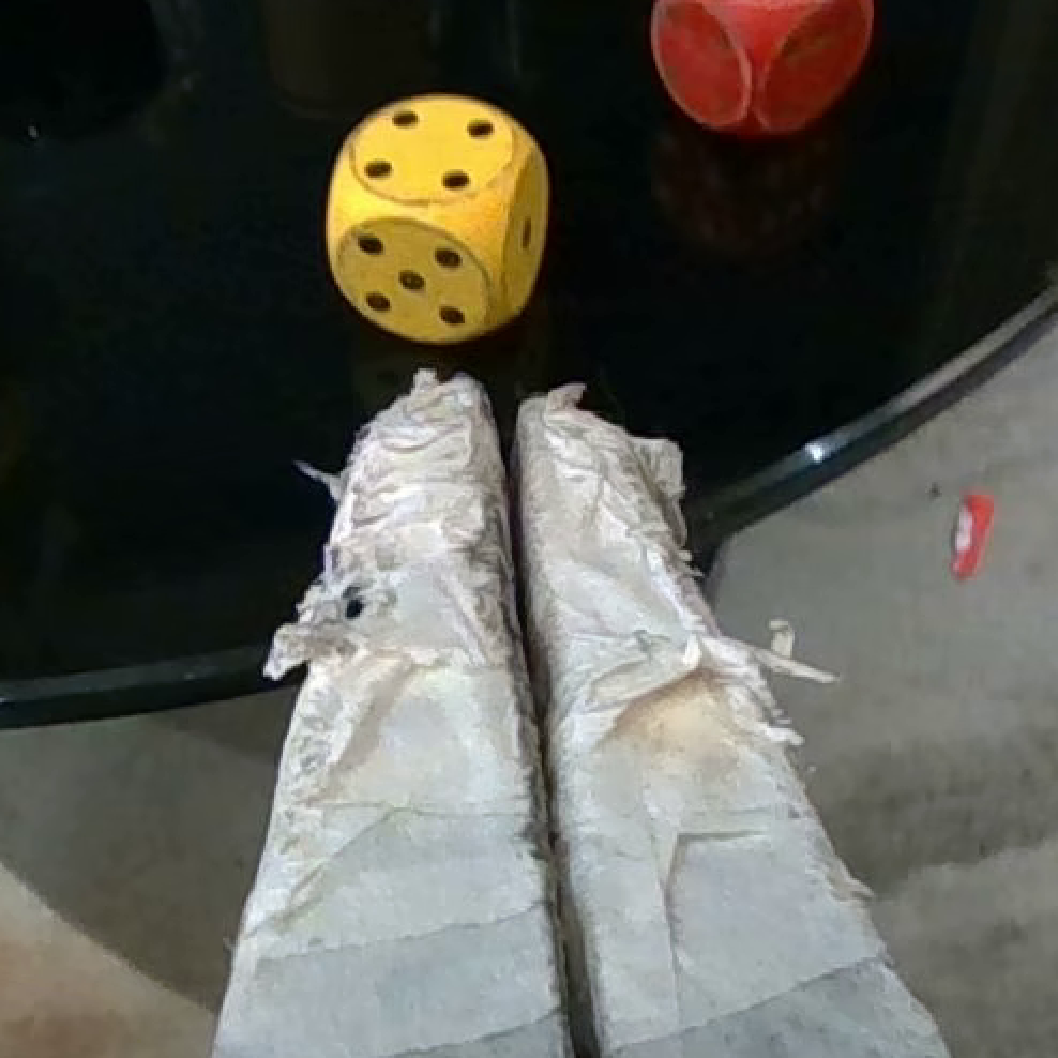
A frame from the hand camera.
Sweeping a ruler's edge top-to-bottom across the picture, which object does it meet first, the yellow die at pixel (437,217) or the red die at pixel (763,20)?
the red die
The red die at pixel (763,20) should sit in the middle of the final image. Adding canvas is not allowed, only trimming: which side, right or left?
left
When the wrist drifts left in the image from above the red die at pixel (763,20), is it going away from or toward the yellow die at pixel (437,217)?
toward
